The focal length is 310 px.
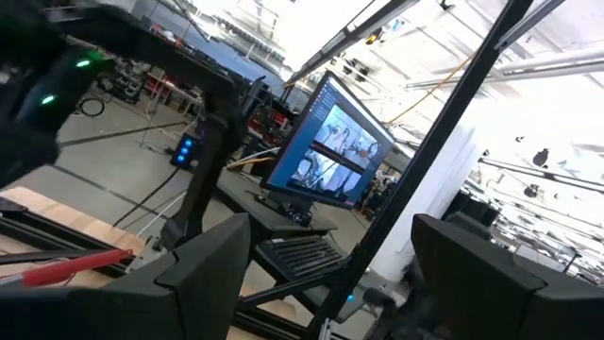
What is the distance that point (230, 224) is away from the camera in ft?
0.312

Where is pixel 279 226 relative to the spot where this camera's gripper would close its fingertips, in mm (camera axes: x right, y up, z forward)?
(-94, -161, 925)

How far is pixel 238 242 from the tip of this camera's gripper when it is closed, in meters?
0.035

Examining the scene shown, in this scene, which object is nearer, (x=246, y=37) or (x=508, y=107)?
(x=508, y=107)

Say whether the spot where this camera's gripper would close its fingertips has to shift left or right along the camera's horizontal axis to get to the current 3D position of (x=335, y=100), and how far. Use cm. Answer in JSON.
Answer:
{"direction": "right", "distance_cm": 9.2}

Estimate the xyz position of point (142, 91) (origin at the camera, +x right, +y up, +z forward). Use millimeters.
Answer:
(-2898, 1455, 5410)

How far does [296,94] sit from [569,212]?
13.742 ft

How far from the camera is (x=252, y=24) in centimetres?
494.7

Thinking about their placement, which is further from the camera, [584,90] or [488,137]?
[488,137]

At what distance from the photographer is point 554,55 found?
2673mm

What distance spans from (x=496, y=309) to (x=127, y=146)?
4.427 m

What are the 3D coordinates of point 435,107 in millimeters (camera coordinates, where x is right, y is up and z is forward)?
(1949, 976, 4530)

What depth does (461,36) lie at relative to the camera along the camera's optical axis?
3.312 m

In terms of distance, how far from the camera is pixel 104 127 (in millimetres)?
3963

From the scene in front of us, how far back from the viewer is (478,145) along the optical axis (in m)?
3.807

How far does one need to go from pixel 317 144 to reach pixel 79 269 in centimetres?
75.7

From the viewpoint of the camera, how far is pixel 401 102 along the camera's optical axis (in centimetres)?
479.4

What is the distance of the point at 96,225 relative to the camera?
739mm

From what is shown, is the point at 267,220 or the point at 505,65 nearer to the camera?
the point at 267,220

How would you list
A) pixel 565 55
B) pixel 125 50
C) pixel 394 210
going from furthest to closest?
1. pixel 565 55
2. pixel 394 210
3. pixel 125 50

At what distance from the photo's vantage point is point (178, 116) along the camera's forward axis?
5.632 m

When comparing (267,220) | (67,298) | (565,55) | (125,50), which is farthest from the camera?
(565,55)

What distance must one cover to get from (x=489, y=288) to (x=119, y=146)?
169.25 inches

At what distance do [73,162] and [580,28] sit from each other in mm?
4508

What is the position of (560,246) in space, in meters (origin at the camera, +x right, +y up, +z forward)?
(3.489, -0.999, 4.126)

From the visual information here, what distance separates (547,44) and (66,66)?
363.6cm

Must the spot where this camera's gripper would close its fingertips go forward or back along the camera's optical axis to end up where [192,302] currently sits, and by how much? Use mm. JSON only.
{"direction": "back", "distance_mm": 45}
